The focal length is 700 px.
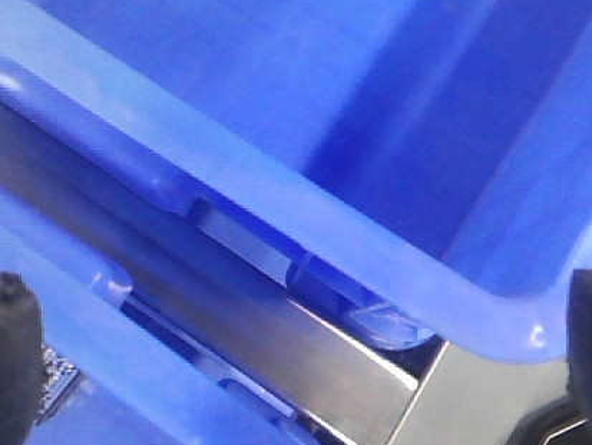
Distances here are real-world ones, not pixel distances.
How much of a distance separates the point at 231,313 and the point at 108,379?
12.7 centimetres

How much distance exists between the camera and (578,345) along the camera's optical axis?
0.341 ft

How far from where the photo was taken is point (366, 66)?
1.173ft

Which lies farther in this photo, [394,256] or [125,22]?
[125,22]

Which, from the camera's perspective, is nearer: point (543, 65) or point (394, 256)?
point (394, 256)

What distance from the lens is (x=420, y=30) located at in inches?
14.31

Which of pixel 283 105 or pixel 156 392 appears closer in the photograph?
pixel 156 392

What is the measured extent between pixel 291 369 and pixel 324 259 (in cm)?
12.8

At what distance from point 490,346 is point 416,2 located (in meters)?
0.239

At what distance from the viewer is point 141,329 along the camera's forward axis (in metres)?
0.184

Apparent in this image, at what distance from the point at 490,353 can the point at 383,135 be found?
18.6 cm

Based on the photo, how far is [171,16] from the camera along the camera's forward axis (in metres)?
0.351

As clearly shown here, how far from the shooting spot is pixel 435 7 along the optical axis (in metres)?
0.367

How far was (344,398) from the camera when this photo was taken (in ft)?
0.973

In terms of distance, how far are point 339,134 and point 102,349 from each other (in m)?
0.195

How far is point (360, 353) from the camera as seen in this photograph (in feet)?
0.985

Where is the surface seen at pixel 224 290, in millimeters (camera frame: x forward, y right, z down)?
(309, -31, 29)

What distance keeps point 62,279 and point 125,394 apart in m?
0.033

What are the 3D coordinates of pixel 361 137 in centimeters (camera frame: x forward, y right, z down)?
(34.9, 3.3, -4.2)

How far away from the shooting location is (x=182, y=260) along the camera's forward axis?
31.5 cm

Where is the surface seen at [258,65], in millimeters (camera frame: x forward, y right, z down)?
(349, -19, -79)
